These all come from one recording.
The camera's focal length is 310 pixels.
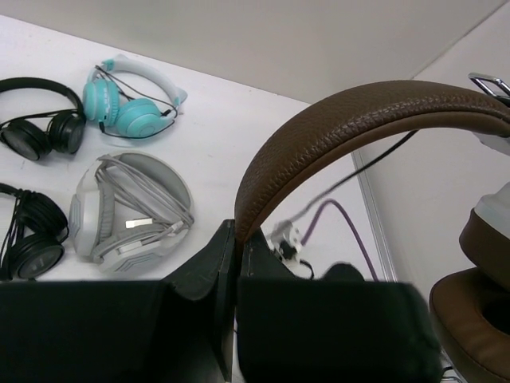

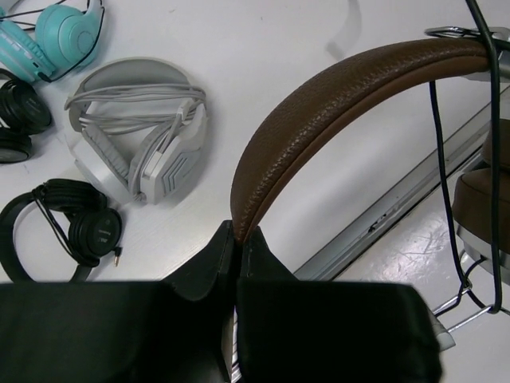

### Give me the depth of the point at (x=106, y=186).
Close to 38.1 cm.

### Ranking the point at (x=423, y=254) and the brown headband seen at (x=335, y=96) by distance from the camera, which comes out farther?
The point at (x=423, y=254) is farther.

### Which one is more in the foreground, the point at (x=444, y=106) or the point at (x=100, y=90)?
The point at (x=100, y=90) is the nearer one.

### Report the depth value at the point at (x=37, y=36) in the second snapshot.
Maybe 43.7 cm.

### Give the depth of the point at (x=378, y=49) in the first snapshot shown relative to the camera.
Approximately 78.5 cm.

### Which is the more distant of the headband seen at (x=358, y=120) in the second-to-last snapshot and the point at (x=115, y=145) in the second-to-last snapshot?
Farther: the point at (x=115, y=145) in the second-to-last snapshot

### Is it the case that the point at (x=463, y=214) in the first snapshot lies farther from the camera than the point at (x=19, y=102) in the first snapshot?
yes

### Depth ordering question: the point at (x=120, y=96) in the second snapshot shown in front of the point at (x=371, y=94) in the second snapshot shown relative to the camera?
no

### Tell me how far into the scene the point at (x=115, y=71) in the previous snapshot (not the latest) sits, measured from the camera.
66.3 cm or so.

